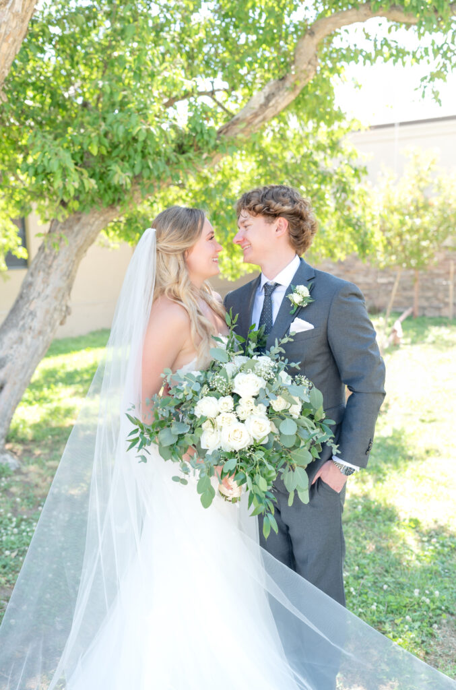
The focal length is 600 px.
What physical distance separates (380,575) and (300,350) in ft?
7.68

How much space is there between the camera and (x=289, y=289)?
2.78 m

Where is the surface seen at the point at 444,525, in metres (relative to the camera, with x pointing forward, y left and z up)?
(4.93, -1.78, -1.49)

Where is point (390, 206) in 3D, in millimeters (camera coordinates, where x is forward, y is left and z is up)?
(13102, -3547, 3025)

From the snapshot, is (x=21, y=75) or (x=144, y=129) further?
(x=21, y=75)

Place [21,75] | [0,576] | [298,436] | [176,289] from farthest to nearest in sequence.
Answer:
[21,75], [0,576], [176,289], [298,436]

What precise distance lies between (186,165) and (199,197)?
1306mm

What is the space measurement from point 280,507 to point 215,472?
0.43 metres

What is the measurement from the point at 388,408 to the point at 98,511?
264 inches

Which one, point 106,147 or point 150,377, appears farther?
point 106,147

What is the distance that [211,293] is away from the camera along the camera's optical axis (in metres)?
3.29

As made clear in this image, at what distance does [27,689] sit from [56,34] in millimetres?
5702

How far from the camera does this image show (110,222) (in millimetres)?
7266

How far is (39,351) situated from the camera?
6.43 m

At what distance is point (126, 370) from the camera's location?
2.70 meters

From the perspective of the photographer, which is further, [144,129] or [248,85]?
[248,85]

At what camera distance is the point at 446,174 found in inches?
619

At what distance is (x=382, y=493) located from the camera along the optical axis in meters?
5.62

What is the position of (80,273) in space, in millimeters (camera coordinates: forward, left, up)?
(15992, 3934, 1913)

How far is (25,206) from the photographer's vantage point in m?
6.86

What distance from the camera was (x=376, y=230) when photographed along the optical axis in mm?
8328

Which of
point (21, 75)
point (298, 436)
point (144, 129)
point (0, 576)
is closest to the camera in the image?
point (298, 436)

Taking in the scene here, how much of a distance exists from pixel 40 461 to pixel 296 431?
4872 mm
